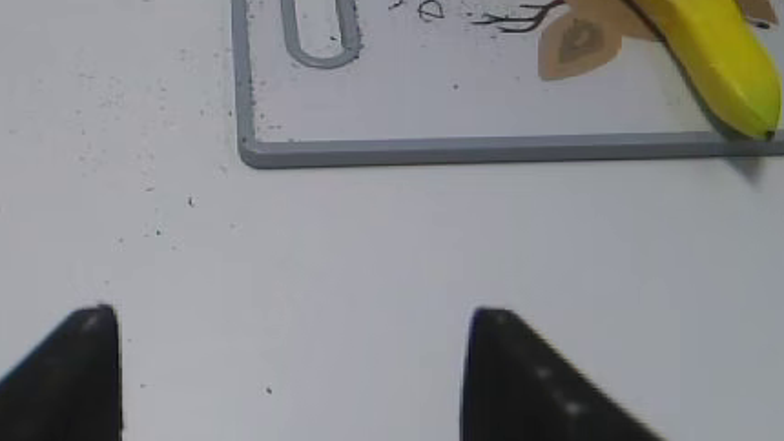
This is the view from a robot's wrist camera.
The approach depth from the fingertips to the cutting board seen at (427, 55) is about 359 mm.
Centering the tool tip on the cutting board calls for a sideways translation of 75 mm to the right.
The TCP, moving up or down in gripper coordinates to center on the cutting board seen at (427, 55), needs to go 53 mm down.
